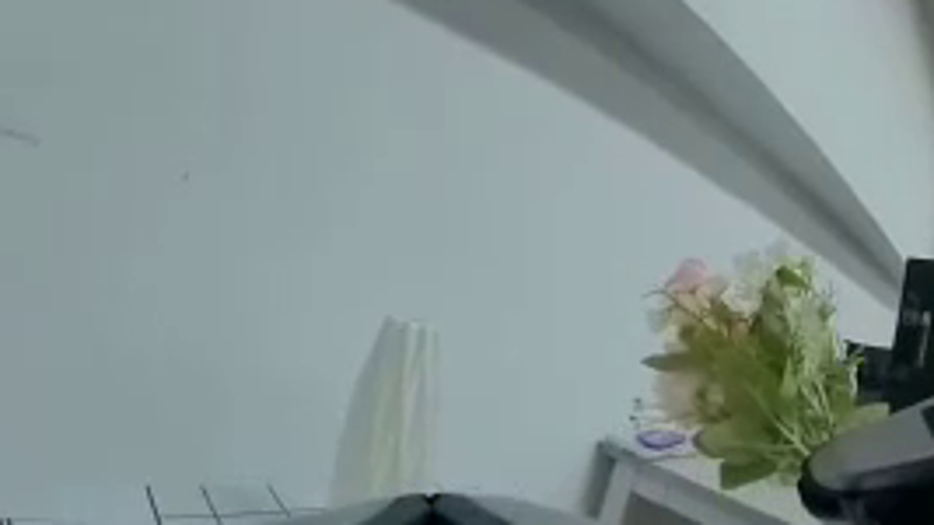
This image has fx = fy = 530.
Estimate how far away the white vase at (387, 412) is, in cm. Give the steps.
True span ≈ 6.0 cm
Edges: (350, 409), (434, 416)
Apparent span = √((434 - 350)² + (416 - 409)²) = 84 px
Distance = focal length · true span / apparent span = 530 · 6.0 / 84 = 37.9 cm
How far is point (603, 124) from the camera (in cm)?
85.9
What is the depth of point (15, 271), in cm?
43.3
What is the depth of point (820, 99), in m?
1.07
